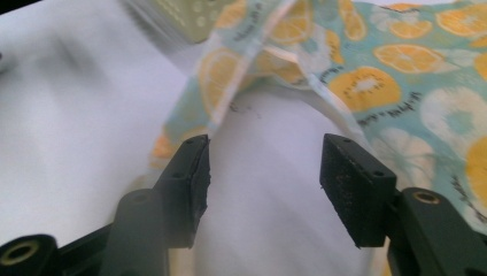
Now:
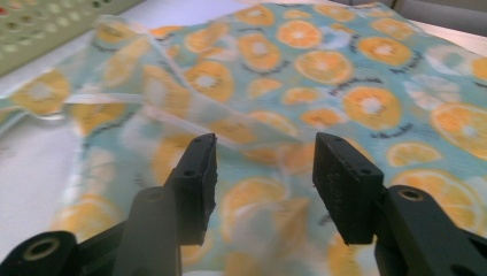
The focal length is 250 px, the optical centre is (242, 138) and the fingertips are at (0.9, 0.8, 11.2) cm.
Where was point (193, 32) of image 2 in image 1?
[440, 12]
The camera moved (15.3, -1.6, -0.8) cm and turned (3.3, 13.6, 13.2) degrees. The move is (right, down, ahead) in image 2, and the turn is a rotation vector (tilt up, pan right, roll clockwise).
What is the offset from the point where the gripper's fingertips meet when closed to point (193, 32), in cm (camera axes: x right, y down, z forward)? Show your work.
In image 1: (440, 12)
Lens distortion: small
With the camera's turn undone = (440, 12) rotated by (-3.3, -13.6, -13.2) degrees = (328, 15)
Disparity in x = 328 − 193 = 135 px
Pixels from centre = 328 − 242 = 86 px
Depth = (focal length × move right − pixels from centre × move ahead) / disparity = (250 × 15.3 − 86 × (-0.8)) / 135 = (3825 − (-68.8)) / 135 = 3893.8 / 135 = 28.8 cm
Right of the camera = (x − centre x) × depth / focal length = (193 − 242) × 28.8 / 250 = -5.6 cm
Down from the camera = (y − centre y) × depth / focal length = (32 − 138) × 28.8 / 250 = -12.2 cm
From the fingertips = (right, down, depth) − fingertips = (-5.6, -12.2, 28.8) − (0.9, 0.8, 11.2) = (-6.5, -13.0, 17.6) cm
Would the fingertips close on that exact spot? no
